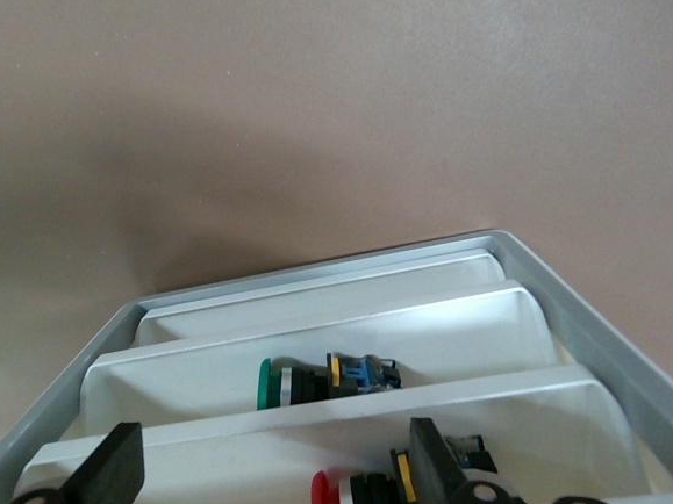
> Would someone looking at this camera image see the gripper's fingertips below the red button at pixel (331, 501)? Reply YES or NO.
NO.
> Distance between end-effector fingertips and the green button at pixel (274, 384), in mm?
Close to 78 mm.
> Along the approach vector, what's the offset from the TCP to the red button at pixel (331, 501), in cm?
1.5 cm more.
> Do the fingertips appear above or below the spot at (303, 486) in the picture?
The fingertips appear above the spot at (303, 486) in the picture.
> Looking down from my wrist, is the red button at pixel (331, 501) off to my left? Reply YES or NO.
NO
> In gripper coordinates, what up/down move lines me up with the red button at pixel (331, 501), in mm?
Shift 37 mm down.
